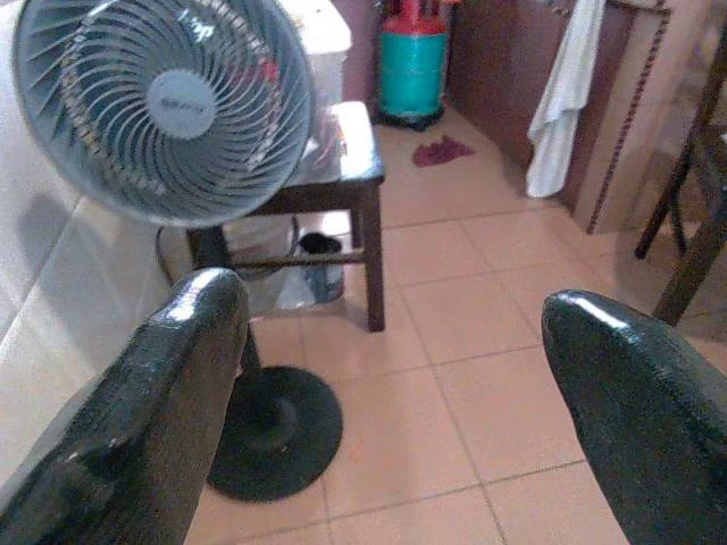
| farther from camera (the point at <685, 504> vs the point at <306, 525>) | point at <306, 525> |
| the point at <308, 352> distance from viewpoint (centimetres) | 104.5 |
| the point at <237, 332> range from camera (centimetres) | 9.6 |
